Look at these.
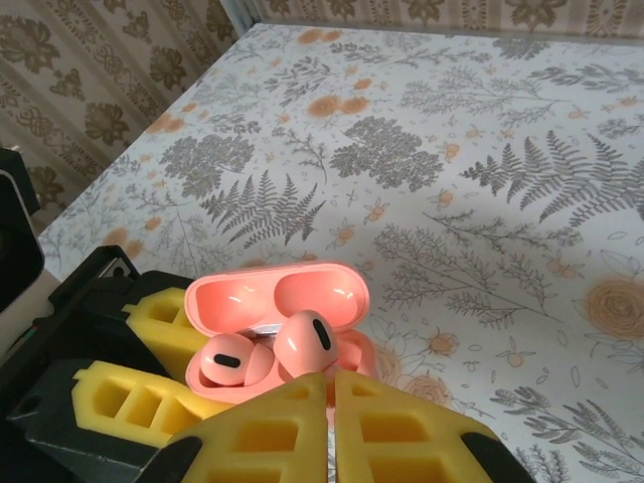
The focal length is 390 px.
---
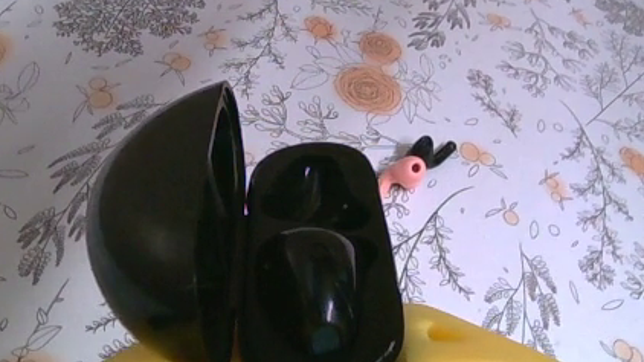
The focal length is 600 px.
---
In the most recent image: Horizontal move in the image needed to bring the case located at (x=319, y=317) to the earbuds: right.
